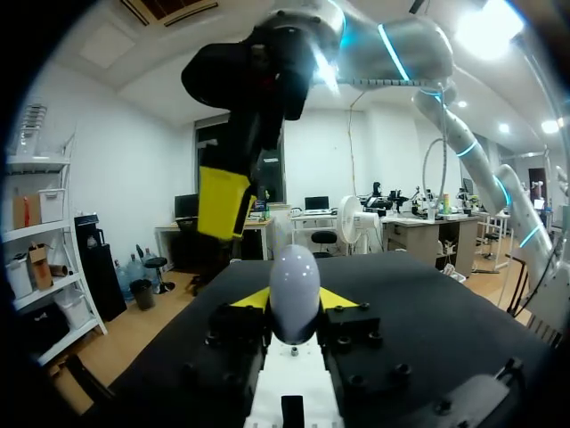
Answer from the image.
### The spot at pixel (x=330, y=214) is how far from the camera?
1. 357 cm
2. 224 cm
2

### The spot at pixel (x=450, y=260) is how far from the camera?
1. 80 cm
2. 130 cm
2

### The spot at pixel (x=229, y=290) is how far from the camera?
1. 92 cm
2. 44 cm
2

